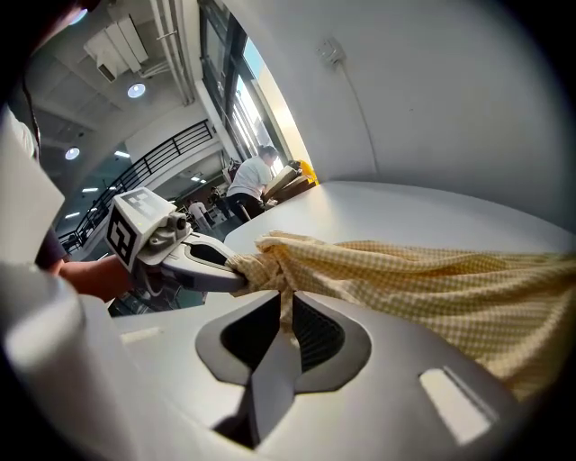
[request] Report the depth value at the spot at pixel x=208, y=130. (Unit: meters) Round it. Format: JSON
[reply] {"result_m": 3.6}
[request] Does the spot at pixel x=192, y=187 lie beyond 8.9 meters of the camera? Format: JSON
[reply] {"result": false}
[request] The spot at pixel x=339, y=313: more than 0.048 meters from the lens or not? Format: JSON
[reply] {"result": true}
